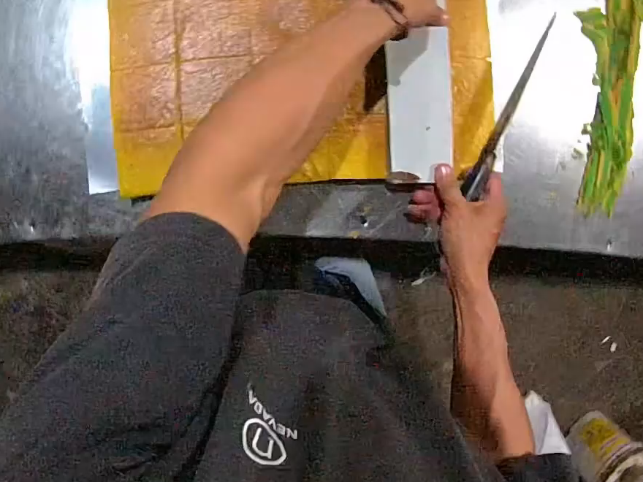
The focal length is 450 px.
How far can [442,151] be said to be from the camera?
467 mm

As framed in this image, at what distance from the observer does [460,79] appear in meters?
0.46

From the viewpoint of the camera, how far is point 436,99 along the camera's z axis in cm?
45.3

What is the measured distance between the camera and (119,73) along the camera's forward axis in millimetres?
413

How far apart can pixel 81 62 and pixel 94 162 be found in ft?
0.39

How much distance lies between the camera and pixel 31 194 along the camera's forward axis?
447 mm

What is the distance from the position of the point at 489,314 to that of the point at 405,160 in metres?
0.18

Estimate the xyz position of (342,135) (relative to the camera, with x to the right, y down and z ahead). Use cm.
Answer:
(2.3, -11.2, 46.9)

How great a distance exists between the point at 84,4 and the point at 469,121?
449mm

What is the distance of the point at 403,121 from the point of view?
1.487 ft

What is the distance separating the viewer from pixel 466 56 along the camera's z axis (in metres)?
0.46

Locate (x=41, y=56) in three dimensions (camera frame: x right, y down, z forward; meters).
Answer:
(-0.310, -0.225, 0.411)

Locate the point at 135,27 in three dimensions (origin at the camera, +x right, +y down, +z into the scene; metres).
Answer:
(-0.187, -0.231, 0.404)

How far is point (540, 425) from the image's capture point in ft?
4.96

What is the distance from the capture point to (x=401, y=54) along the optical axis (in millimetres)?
437
